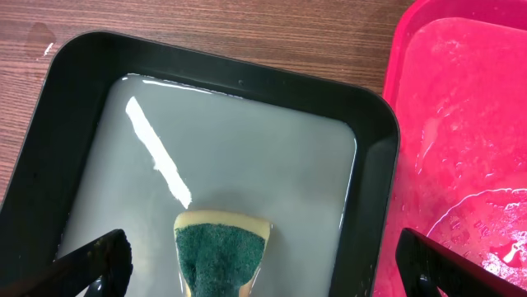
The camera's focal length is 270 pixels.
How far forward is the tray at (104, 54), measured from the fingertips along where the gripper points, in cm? 10.0 cm.
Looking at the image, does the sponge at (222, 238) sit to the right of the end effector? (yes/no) No.
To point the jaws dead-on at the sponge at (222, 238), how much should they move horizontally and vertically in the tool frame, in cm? Left: 2.1 cm, then down: 3.2 cm.
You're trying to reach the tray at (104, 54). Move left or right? Left.
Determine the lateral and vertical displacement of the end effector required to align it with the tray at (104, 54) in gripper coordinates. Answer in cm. Left: 9.6 cm, then up: 5.2 cm.
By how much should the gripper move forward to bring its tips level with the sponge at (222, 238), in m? 0.035 m.
